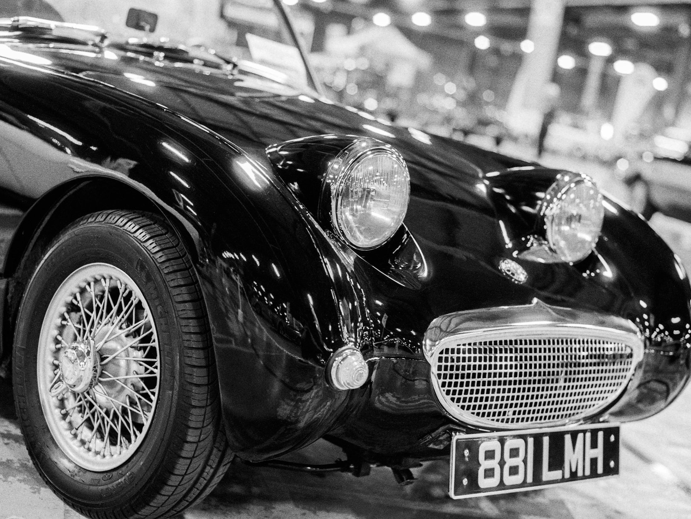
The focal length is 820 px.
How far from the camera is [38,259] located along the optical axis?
202 cm

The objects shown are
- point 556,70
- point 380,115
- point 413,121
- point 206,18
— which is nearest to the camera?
point 206,18

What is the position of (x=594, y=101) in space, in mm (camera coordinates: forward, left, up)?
(40616, -12327, 7825)

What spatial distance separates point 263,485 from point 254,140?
3.09ft

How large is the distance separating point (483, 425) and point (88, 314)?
3.09 feet

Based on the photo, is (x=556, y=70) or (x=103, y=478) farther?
(x=556, y=70)

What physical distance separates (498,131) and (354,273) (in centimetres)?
1877

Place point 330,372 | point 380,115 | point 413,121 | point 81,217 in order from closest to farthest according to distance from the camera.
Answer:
point 330,372, point 81,217, point 380,115, point 413,121

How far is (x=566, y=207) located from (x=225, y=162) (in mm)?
1053

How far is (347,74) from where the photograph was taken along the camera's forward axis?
20.3m

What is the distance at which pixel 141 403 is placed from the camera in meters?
1.86

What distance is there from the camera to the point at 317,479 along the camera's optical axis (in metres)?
2.34

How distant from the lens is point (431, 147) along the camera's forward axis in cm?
252

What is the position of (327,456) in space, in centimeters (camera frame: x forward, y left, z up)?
(249, 5, -60)

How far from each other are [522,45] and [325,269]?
37.3m

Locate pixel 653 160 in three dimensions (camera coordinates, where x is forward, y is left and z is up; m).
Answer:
(10.73, -4.03, 1.29)

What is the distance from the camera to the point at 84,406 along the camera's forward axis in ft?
6.31

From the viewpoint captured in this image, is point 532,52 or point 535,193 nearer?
point 535,193

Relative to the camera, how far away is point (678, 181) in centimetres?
1022

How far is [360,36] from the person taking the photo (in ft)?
68.0

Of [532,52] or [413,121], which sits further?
[413,121]

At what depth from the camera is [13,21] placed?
2.59m

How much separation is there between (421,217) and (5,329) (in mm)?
1094
